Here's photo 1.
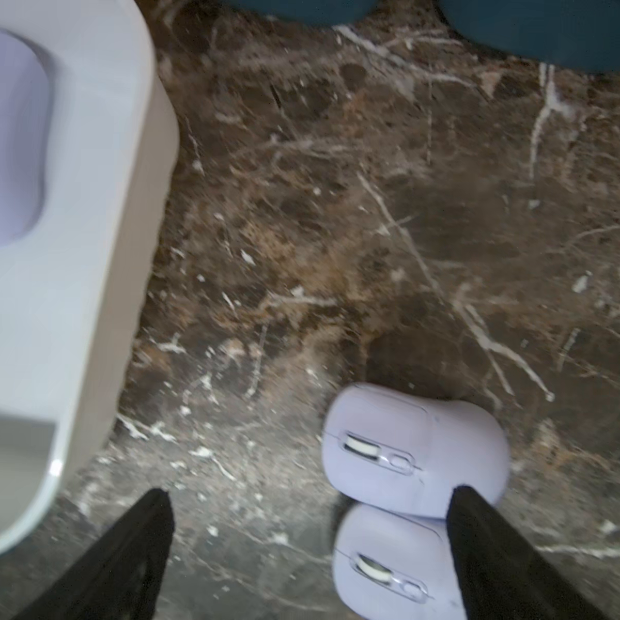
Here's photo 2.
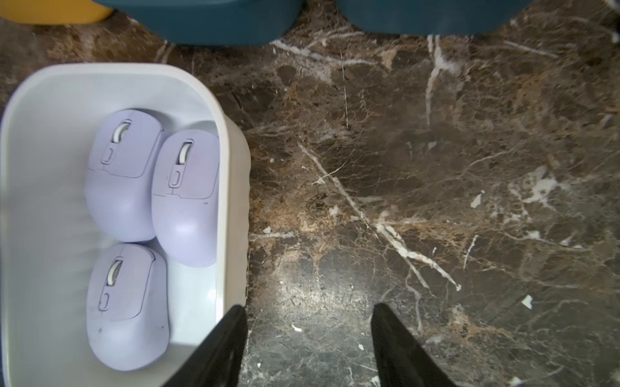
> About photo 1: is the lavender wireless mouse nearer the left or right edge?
Right
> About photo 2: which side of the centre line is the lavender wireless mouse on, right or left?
Left
